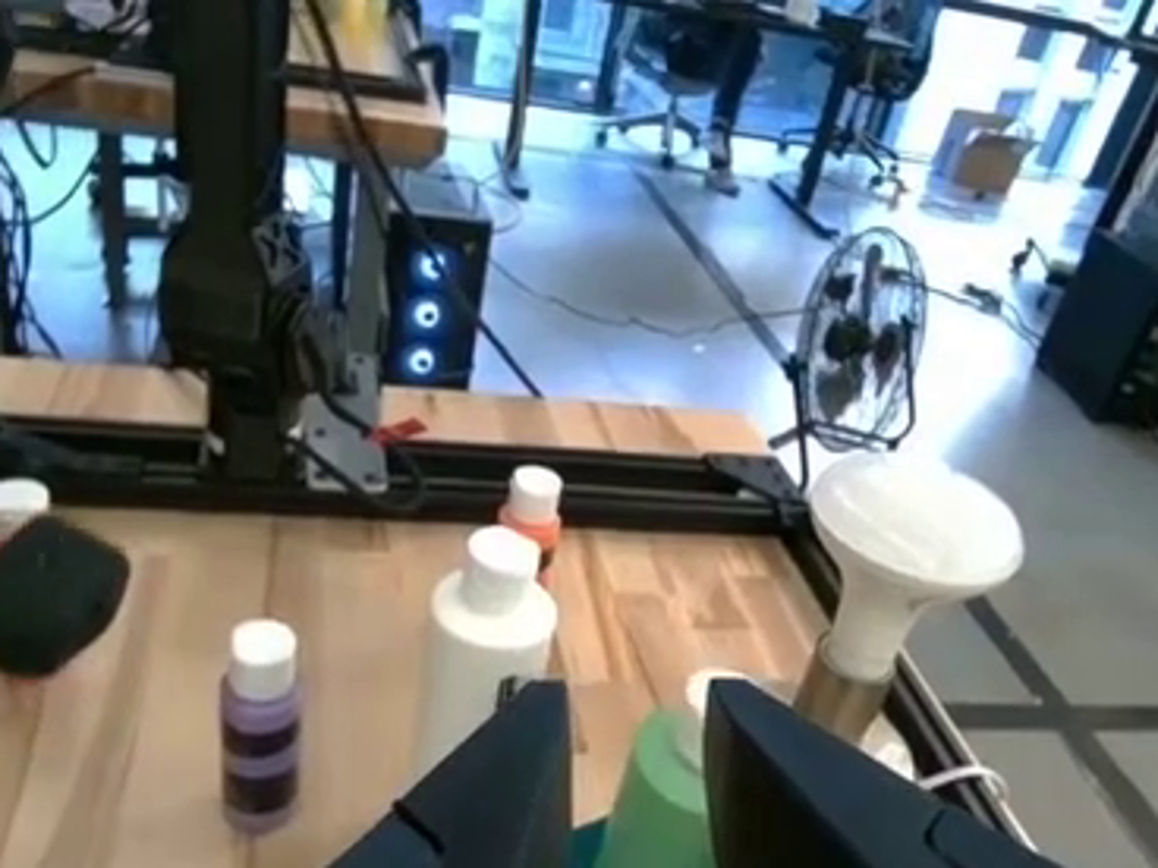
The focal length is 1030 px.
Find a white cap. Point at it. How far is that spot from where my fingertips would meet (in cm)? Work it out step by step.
Where the fingertips would meet: at (660, 730), depth ~ 10.9 cm
White cap: at (262, 639), depth ~ 40.8 cm
Ahead = object depth - fingertip depth = 40.8 - 10.9 = 29.9 cm
Right of the fingertips ~ -12.9 cm
Down from the fingertips ~ 1.5 cm
Straight-line distance = sqrt(ahead**2 + right**2 + down**2) = sqrt(29.9**2 + (-12.9)**2 + 1.5**2) = 32.6 cm
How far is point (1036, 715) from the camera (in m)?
1.99
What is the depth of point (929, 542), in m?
0.43
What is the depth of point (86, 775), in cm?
46.0
